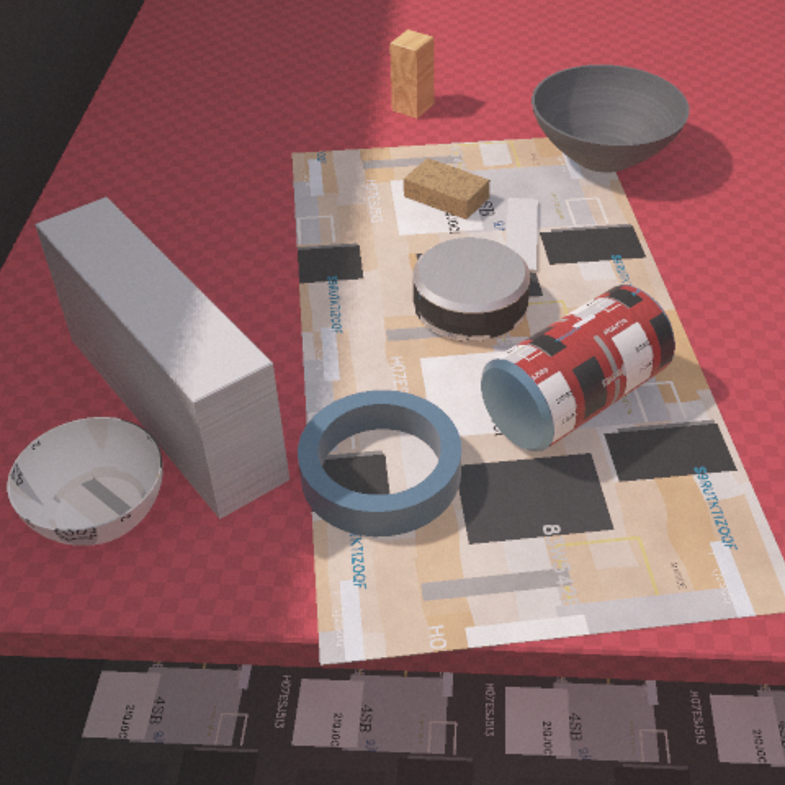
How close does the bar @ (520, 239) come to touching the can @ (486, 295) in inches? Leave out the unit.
0.3

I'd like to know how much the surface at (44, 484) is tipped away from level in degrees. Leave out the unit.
57

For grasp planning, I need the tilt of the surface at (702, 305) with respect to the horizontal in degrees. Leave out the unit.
0

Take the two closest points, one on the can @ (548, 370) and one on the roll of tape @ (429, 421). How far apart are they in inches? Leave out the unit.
1.1

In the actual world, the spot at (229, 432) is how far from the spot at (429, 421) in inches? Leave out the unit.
5.1

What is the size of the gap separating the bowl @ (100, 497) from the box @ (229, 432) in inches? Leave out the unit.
0.4

